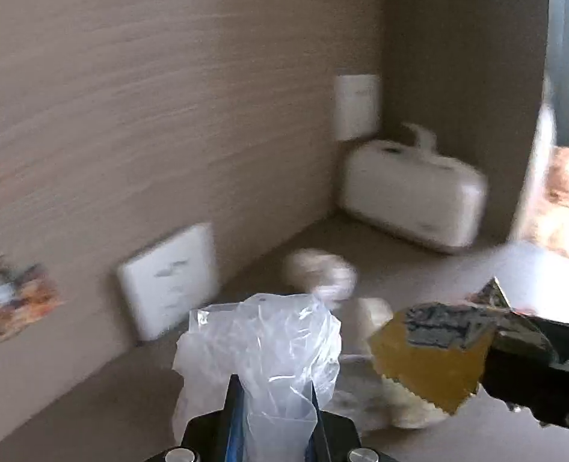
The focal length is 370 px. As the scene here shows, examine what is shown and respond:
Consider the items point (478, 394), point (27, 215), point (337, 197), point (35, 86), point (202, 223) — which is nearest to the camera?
point (35, 86)

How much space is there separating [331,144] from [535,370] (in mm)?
375

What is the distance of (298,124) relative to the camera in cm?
38.0

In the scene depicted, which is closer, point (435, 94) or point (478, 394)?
point (478, 394)

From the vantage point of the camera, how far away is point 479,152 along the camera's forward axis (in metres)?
0.426

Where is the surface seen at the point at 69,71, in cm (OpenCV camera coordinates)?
(-13.1, -10.8, 19.0)

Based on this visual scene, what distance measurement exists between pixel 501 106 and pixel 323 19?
23.1 cm

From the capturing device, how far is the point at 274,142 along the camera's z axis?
36.4cm

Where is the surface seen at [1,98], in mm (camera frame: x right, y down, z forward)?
(-161, -88, 161)

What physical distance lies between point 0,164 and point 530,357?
276mm

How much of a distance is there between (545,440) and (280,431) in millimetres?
268

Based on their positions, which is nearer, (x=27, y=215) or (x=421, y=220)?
(x=27, y=215)

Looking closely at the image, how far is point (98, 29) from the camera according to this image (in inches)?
7.61

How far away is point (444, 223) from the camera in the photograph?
39.5 cm

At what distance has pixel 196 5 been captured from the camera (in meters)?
0.241

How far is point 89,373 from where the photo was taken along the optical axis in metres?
0.270

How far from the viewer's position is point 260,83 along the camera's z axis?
32.1 cm

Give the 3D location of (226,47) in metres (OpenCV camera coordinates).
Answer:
(-0.045, -0.154, 0.278)

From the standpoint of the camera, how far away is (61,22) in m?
0.172

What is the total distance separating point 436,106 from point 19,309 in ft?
1.642

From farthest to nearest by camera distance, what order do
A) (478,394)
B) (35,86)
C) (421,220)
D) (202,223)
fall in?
(421,220) > (202,223) > (478,394) > (35,86)

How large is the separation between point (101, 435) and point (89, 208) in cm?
17.1

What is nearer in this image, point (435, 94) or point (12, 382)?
point (12, 382)
